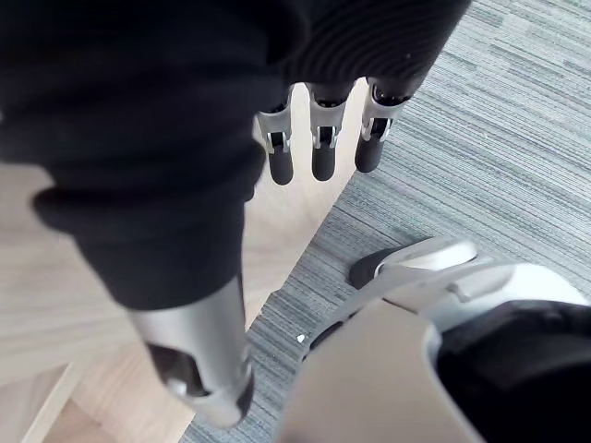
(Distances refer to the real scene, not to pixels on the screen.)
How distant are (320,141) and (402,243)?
46.0 cm

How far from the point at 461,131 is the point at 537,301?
1.916 feet

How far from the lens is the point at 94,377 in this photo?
1.820 feet

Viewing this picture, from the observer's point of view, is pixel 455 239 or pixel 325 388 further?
pixel 455 239

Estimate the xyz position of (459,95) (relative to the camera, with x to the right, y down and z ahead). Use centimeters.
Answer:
(37.4, -29.9, 60.4)

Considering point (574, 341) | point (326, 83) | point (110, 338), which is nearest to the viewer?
point (326, 83)

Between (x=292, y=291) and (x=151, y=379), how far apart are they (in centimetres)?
32.2

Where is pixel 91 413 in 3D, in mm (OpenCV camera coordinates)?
(-381, 353, 542)

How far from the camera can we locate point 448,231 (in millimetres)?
572

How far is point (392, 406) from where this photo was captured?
0.091 metres

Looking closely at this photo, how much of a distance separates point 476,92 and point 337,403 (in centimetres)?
73.2

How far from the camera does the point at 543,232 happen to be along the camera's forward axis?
0.546 meters

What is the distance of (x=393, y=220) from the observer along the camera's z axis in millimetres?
591

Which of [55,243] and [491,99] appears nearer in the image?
[55,243]

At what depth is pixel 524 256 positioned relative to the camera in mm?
546

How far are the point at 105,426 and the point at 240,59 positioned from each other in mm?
720

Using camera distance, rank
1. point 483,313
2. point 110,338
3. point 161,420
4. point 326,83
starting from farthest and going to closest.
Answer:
point 161,420, point 110,338, point 483,313, point 326,83

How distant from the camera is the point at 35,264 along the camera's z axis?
0.124 m

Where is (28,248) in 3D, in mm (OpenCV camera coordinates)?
(-112, 7, 120)

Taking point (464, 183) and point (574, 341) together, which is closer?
point (574, 341)

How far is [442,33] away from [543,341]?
0.397 feet

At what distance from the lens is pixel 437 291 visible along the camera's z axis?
0.143 m

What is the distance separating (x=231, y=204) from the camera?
5.1 cm
